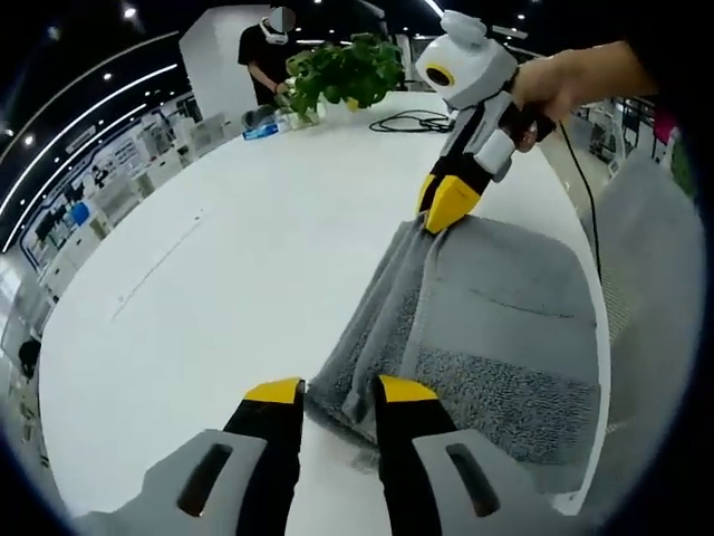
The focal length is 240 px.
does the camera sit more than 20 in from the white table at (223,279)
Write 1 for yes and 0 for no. 0
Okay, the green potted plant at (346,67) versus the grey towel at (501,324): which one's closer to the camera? The grey towel.
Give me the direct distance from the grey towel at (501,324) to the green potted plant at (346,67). Approx. 26.2 in.
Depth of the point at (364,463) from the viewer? Approx. 4.3 in.
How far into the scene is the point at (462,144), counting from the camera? Approx. 6.9 in.
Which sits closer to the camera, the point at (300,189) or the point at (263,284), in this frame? The point at (263,284).
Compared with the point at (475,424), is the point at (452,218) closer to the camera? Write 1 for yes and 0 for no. 0
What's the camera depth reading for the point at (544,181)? Approx. 12.1 in.
